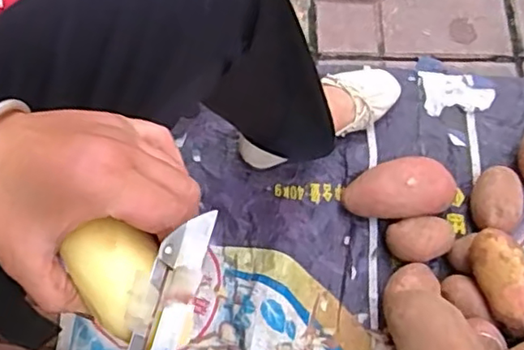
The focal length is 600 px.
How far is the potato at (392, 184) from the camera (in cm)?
79.5
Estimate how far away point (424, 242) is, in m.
0.746
